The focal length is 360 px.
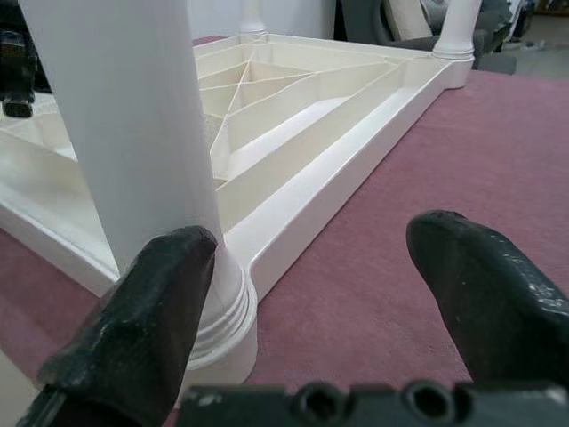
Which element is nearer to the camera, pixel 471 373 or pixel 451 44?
pixel 471 373

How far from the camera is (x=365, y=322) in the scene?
0.160m

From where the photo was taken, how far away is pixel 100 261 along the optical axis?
0.144m

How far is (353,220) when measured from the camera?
22.0 centimetres

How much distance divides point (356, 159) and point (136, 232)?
0.527 feet

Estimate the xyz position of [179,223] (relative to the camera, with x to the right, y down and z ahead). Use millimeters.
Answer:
(-28, 4, 96)

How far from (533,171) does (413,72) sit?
0.620 ft

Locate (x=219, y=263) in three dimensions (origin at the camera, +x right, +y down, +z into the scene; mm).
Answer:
(-20, 17, 111)

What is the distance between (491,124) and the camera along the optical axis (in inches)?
13.77

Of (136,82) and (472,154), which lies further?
(472,154)

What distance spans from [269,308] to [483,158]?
0.736 ft

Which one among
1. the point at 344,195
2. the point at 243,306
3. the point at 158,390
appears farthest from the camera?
the point at 344,195

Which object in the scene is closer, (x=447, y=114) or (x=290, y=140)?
(x=290, y=140)

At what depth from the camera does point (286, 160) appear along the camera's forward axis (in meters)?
0.238

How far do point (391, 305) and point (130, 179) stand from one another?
0.420ft

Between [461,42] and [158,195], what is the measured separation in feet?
1.420

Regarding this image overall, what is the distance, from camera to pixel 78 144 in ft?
0.293

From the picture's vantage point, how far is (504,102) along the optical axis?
40.5 cm

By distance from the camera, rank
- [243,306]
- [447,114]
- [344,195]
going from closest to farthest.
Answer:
1. [243,306]
2. [344,195]
3. [447,114]

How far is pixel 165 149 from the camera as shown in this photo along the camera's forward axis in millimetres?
90

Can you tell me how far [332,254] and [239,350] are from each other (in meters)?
0.087

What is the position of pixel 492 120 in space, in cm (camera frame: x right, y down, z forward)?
(20.7, -8.8, 35.9)

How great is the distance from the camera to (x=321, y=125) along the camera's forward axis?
0.874ft
